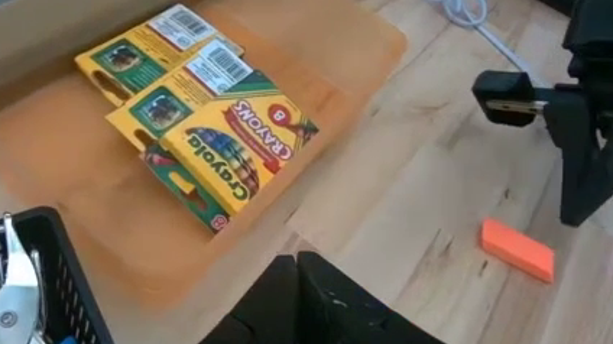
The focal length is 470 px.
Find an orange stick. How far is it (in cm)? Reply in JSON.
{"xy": [508, 244], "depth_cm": 31.6}
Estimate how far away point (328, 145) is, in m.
0.347
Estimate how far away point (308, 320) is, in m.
0.086
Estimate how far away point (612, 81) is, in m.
0.296
